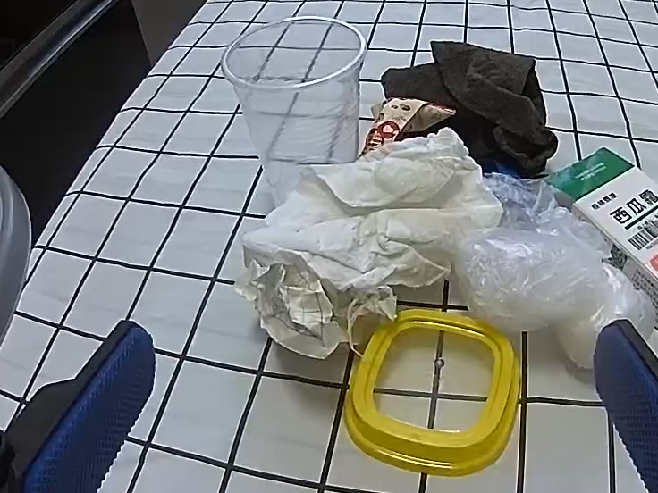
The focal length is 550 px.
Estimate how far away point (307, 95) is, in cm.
24.7
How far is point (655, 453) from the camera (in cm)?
7.8
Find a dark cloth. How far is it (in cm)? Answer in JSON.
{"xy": [493, 88], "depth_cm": 28.9}
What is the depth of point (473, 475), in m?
0.193
